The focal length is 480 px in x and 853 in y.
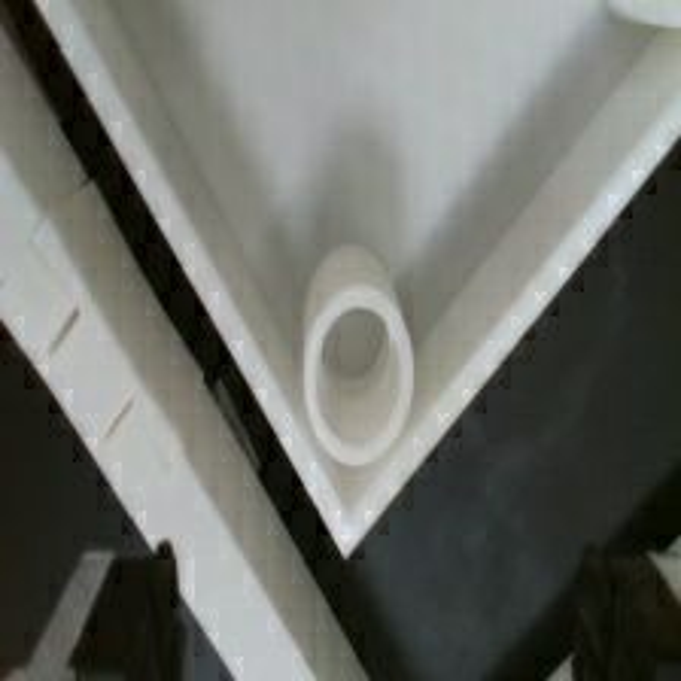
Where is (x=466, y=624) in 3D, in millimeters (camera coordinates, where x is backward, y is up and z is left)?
(-192, -65, -48)

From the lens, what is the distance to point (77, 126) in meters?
0.146

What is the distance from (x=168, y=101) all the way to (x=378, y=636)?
0.133 m

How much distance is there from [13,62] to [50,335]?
1.79 inches

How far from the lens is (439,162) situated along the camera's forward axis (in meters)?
0.152

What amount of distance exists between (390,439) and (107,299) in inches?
3.35

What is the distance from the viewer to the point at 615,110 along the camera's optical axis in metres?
0.145

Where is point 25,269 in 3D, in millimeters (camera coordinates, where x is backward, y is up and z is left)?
(-130, 10, 86)

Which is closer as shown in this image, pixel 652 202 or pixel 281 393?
pixel 281 393

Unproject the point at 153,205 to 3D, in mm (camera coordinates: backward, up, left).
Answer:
(-126, 19, 50)

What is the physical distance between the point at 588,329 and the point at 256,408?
0.118 metres

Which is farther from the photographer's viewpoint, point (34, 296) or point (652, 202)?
point (652, 202)

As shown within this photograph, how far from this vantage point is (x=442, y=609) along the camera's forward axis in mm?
190

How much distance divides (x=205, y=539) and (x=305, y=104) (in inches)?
3.22

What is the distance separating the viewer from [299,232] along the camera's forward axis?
0.505ft

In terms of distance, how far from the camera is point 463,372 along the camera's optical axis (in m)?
0.139

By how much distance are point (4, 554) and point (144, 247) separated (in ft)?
0.281

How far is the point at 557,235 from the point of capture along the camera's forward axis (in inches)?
5.36

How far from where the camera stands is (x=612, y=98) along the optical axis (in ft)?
0.491

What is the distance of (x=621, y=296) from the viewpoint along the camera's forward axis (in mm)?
168

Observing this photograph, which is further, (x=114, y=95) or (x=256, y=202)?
(x=256, y=202)
